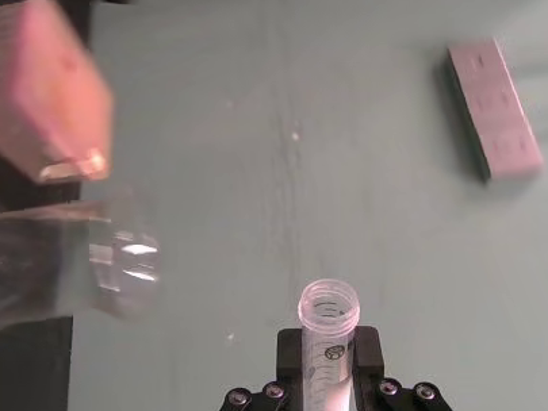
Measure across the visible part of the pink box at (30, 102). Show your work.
Real size ~ 12.6 cm
Endpoints: (30, 0), (30, 177)
Apparent size = 177 - 0 = 177 px
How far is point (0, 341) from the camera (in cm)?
33.6
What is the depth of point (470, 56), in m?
0.911
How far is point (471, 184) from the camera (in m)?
0.841
